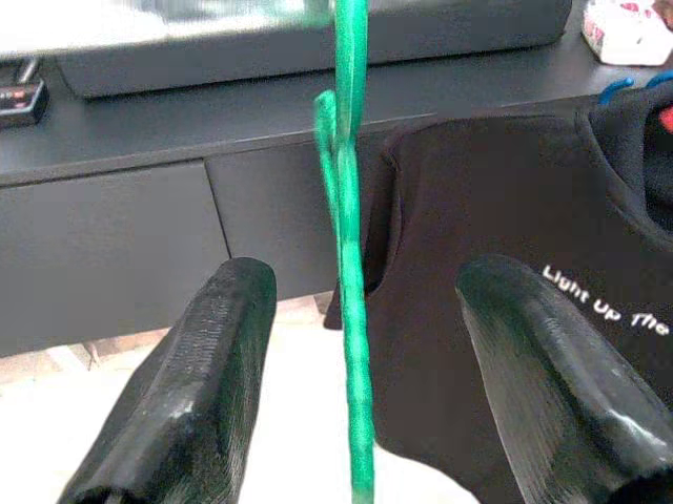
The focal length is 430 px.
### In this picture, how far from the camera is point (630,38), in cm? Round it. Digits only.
68

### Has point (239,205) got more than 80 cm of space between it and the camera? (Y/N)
N.

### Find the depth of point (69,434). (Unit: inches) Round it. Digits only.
34

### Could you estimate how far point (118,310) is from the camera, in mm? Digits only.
699

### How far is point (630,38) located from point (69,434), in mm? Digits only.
1254

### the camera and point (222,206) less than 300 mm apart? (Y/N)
N.

